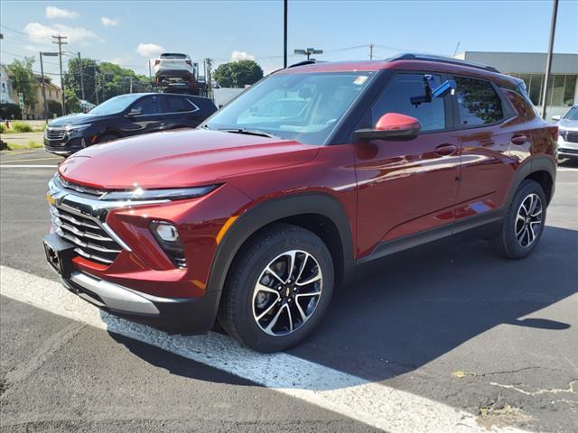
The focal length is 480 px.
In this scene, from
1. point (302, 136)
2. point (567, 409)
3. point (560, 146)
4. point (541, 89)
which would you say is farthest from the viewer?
point (541, 89)

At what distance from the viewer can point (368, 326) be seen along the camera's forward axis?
134 inches

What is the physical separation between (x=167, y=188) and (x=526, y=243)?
3937 mm

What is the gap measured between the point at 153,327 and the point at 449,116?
2.77 meters

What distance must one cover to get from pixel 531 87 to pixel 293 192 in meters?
37.5

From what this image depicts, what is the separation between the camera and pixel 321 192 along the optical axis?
291cm

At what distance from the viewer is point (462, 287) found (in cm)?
414

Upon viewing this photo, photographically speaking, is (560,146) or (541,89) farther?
(541,89)

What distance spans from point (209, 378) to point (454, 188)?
2.37m

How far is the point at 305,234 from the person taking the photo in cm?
293

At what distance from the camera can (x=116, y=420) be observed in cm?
238

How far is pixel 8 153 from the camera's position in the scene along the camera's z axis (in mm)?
16578

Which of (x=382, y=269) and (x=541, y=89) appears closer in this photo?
(x=382, y=269)

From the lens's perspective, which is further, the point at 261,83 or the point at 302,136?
the point at 261,83

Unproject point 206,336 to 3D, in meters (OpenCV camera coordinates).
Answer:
(-0.56, 0.82, 3.25)

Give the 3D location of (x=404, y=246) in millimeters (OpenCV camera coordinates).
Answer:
(851, 224, 3520)

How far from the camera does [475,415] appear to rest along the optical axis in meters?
2.43

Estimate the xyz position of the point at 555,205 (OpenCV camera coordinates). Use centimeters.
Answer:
(437, -18, 779)

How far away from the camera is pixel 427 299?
3879 millimetres

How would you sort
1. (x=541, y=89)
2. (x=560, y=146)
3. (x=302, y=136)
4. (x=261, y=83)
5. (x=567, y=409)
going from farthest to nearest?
(x=541, y=89)
(x=560, y=146)
(x=261, y=83)
(x=302, y=136)
(x=567, y=409)

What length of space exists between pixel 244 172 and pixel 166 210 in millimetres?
479

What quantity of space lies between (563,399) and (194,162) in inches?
93.7

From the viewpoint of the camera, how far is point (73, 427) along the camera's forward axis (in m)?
2.34
